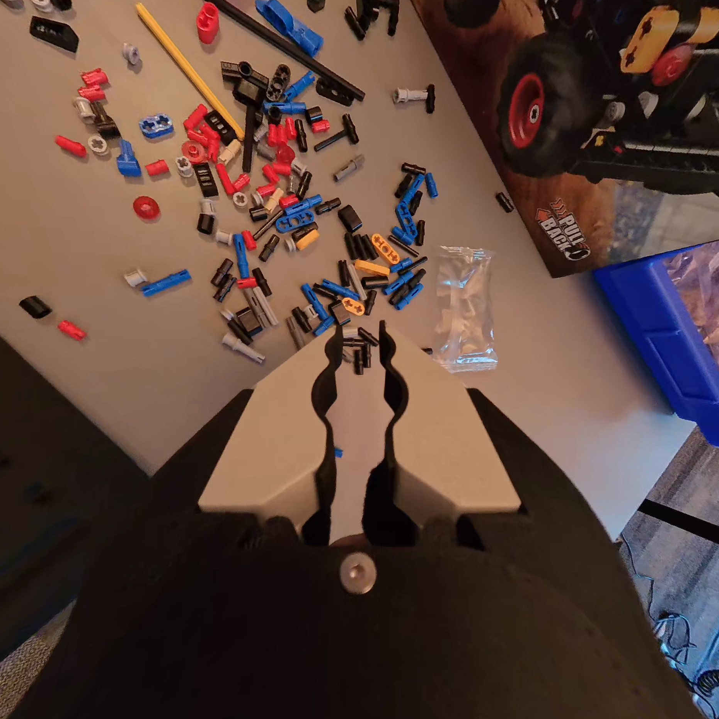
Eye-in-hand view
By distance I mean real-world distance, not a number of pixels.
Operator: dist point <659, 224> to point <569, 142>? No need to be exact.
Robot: Approximately 0.07 meters.
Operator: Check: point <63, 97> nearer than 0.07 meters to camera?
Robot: No.
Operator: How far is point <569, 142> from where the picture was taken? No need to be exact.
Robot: Estimated at 0.18 meters.
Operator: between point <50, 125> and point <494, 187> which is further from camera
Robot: point <494, 187>
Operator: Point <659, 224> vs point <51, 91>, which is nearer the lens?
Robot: Point <51, 91> is closer to the camera.
